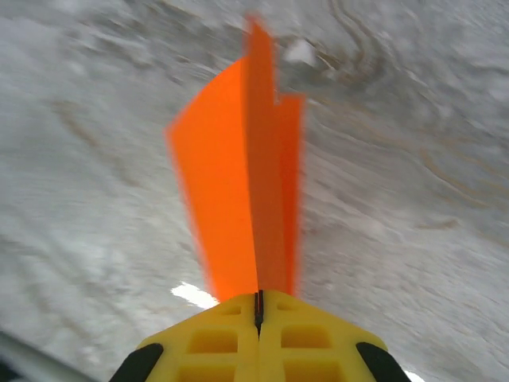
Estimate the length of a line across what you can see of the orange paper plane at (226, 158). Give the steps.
Real span ≈ 10.0 cm
Opposite edges: (172, 156), (299, 161)
Span in pixels = √((299 - 172)² + (161 - 156)²) = 127 px
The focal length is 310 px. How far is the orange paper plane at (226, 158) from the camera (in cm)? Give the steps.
Distance = focal length × real span / span in pixels = 310 × 10.0 / 127 = 24.4 cm
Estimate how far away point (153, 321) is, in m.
0.246
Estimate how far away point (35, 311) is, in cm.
27.9
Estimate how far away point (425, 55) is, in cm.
20.0
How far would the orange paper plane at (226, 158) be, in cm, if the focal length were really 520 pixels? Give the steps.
Distance = focal length × real span / span in pixels = 520 × 10.0 / 127 = 40.9 cm
